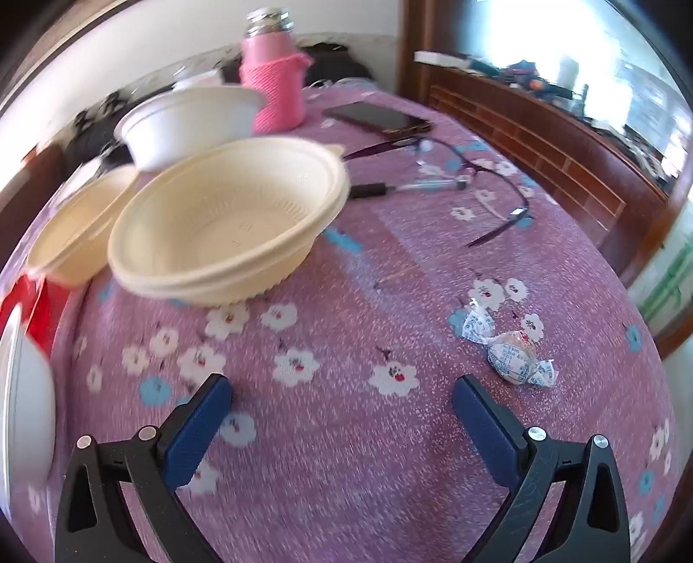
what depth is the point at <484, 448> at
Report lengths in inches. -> 3.0 in
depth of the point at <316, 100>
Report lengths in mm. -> 387 mm
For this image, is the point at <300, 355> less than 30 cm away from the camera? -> Yes
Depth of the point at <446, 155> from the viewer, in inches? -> 9.4 in
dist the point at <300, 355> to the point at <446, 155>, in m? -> 0.250 m
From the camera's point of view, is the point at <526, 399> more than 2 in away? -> Yes
